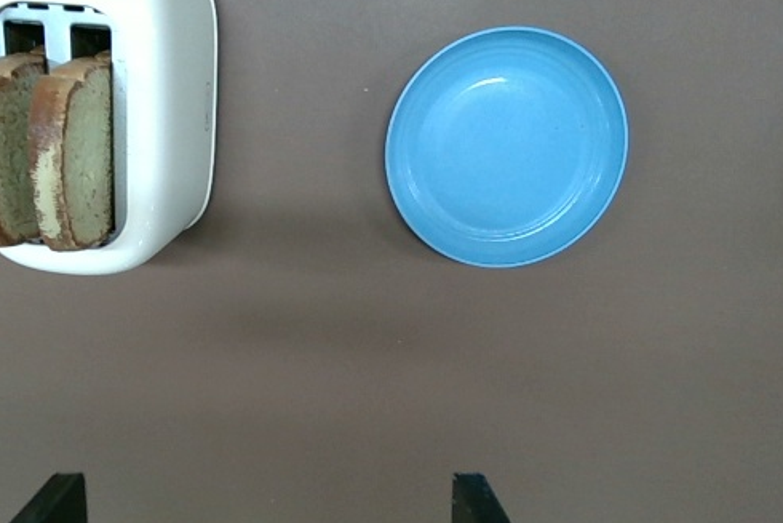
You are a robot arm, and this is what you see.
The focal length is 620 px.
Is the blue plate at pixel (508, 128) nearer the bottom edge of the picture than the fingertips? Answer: no
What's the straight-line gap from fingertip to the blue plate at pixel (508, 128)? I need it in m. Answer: 0.434
